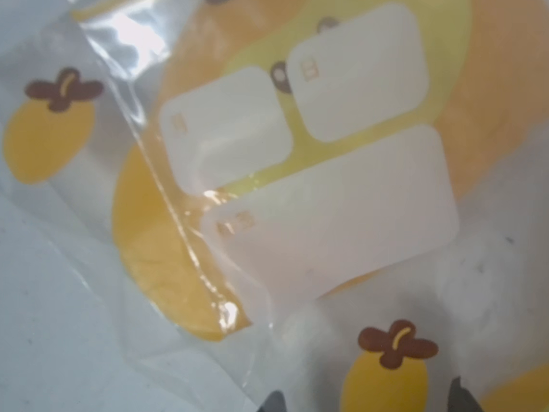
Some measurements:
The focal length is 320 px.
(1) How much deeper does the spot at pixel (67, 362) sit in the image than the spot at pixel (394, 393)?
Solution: roughly 2.3 cm
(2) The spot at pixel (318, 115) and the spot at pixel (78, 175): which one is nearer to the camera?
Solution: the spot at pixel (318, 115)
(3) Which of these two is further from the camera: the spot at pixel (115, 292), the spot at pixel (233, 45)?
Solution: the spot at pixel (115, 292)
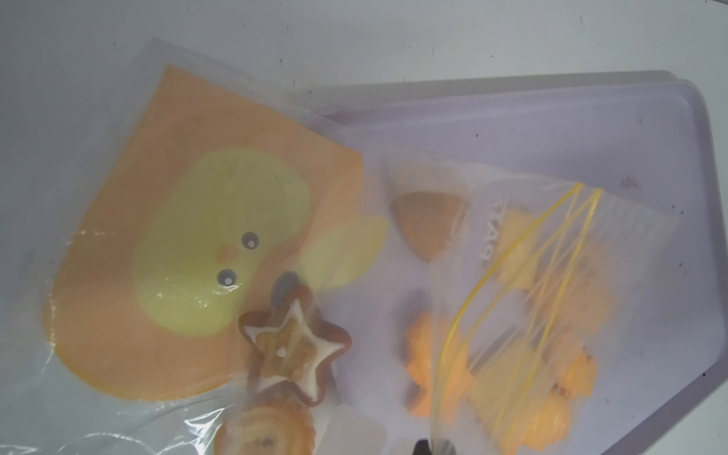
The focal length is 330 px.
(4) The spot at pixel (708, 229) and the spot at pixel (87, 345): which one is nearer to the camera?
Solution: the spot at pixel (87, 345)
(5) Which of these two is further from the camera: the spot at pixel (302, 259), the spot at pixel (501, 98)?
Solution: the spot at pixel (501, 98)
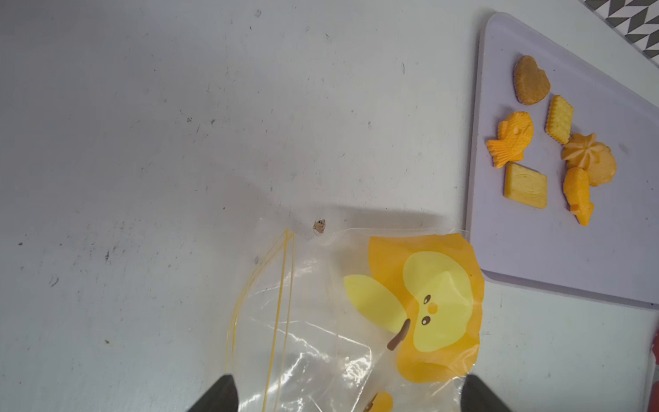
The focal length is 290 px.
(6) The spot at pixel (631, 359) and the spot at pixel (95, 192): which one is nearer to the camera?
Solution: the spot at pixel (95, 192)
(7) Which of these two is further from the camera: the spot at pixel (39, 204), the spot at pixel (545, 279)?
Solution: the spot at pixel (545, 279)
